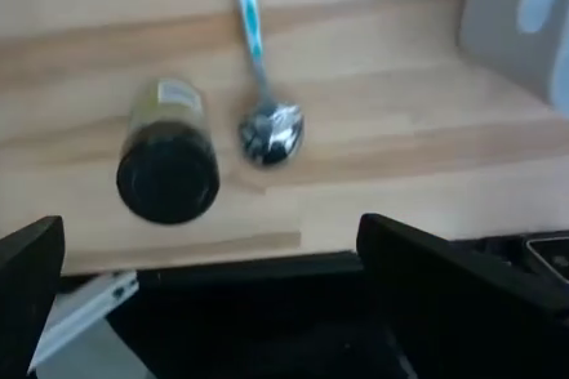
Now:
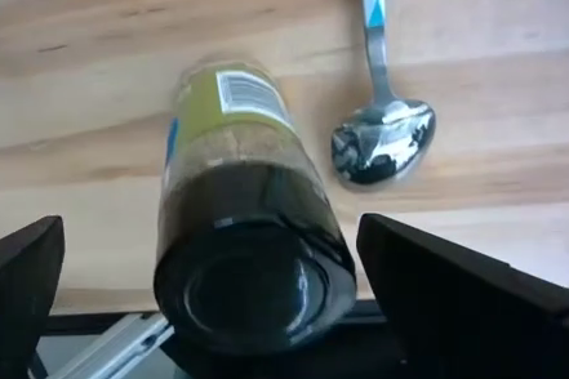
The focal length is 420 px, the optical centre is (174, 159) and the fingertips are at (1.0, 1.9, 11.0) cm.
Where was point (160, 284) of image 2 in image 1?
[120, 177]
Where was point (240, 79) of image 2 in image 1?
[172, 84]
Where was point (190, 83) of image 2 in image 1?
[144, 90]
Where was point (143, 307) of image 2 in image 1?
[115, 267]
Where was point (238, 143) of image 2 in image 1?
[164, 114]
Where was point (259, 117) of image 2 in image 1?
[180, 103]
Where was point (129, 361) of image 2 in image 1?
[101, 309]
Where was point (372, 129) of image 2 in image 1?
[266, 123]
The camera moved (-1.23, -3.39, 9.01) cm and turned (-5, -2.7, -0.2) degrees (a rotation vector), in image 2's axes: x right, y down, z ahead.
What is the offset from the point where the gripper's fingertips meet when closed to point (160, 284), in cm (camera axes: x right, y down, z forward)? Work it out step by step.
In image 1: (120, 177)
Lens distortion: small
Corrected for the turn = (120, 177) rotated by (5, 2.7, 0.2) degrees = (140, 140)
Shift in y = 140 - 284 = -144 px
Pixels from centre = 140 - 159 = -19 px
Depth = (focal length · move down - pixels from centre · move ahead) / shift = (420 · (-3.39) - (-19) · 9.01) / (-144) = (-1423.8 - (-171.19)) / (-144) = -1252.61 / (-144) = 8.7 cm
Right of the camera = (x - centre x) · depth / focal length = (160 - 174) · 8.7 / 420 = -0.3 cm
Down from the camera = (y - centre y) · depth / focal length = (284 - 159) · 8.7 / 420 = 2.6 cm
From the fingertips = (right, down, depth) - fingertips = (-0.3, 2.6, 8.7) - (1.0, 1.9, 11.0) = (-1.3, 0.7, -2.3) cm
Between the fingers? yes
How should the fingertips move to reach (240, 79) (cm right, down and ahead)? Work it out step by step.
In image 1: (172, 84)
Lens distortion: small
Corrected for the turn = (172, 84) rotated by (5, 2.7, 0.2) degrees = (192, 45)
Shift in x = 192 - 240 = -48 px
Pixels from centre = 192 - 174 = 18 px
Depth = (focal length · move right - pixels from centre · move ahead) / shift = (420 · (-1.23) - 18 · 9.01) / (-48) = (-516.6 - 162.18) / (-48) = -678.78 / (-48) = 14.1 cm
Right of the camera = (x - centre x) · depth / focal length = (240 - 174) · 14.1 / 420 = 2.2 cm
Down from the camera = (y - centre y) · depth / focal length = (79 - 159) · 14.1 / 420 = -2.7 cm
From the fingertips = (right, down, depth) - fingertips = (2.2, -2.7, 14.1) - (1.0, 1.9, 11.0) = (1.2, -4.6, 3.1) cm
Between the fingers? no
